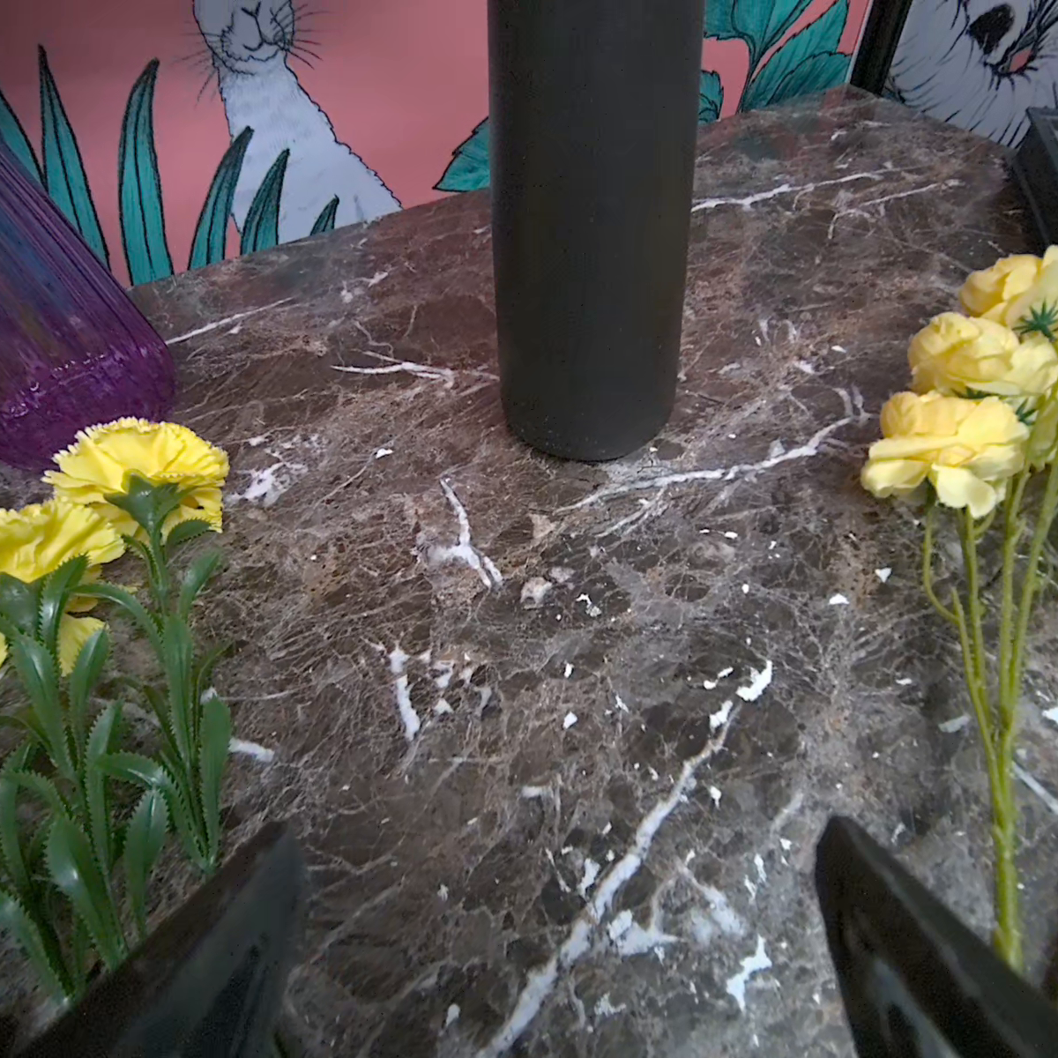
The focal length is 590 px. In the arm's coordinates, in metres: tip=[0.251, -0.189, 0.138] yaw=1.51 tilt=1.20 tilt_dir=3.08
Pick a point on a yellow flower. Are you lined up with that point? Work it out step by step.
Yellow flower: at (953, 443)
Going straight down, the gripper lands at: (557, 964)
Gap right in the image ~ 0.175 m
Gap up in the image ~ 0.168 m
Image right, in the arm's axes = (cos(yaw), sin(yaw)) = (cos(1.51), sin(1.51)) = (0.061, 0.998)
Image up, in the arm's axes = (-sin(yaw), cos(yaw)) = (-0.998, 0.061)
Move = gap right * image right + gap up * image up = 0.175 * (0.061, 0.998) + 0.168 * (-0.998, 0.061) = (-0.157, 0.185) m
Target = tip + move = (0.251, -0.189) + (-0.157, 0.185) = (0.094, -0.004) m
Length of the move = sqrt((-0.157)**2 + 0.185**2) = 0.243 m
Lined up (within 0.02 m)? 0.243 >= 0.02, so no
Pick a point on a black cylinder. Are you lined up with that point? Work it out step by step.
Black cylinder: at (595, 63)
Going straight down, the gripper lands at: (557, 964)
Gap right in the image ~ 0.015 m
Gap up in the image ~ 0.209 m
Image right, in the arm's axes = (cos(yaw), sin(yaw)) = (cos(1.51), sin(1.51)) = (0.061, 0.998)
Image up, in the arm's axes = (-sin(yaw), cos(yaw)) = (-0.998, 0.061)
Move = gap right * image right + gap up * image up = 0.015 * (0.061, 0.998) + 0.209 * (-0.998, 0.061) = (-0.208, 0.028) m
Target = tip + move = (0.251, -0.189) + (-0.208, 0.028) = (0.043, -0.161) m
Length of the move = sqrt((-0.208)**2 + 0.028**2) = 0.210 m
Lined up (within 0.02 m)? 0.210 >= 0.02, so no
